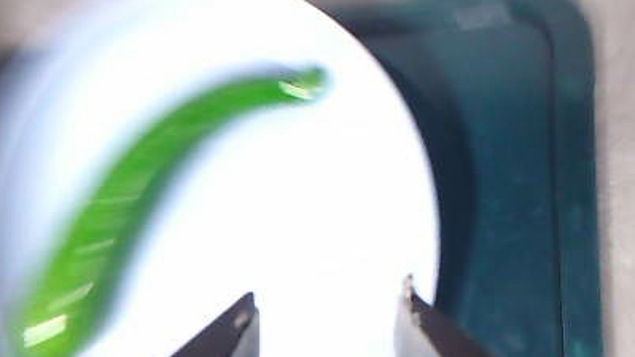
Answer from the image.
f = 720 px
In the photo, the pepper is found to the left of the gripper.
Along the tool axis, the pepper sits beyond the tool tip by 15.0 cm.
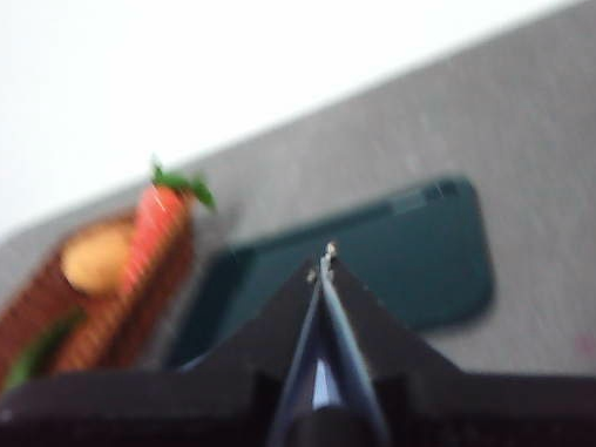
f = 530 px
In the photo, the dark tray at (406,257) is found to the right of the gripper.
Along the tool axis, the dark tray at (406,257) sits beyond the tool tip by 24.8 cm.
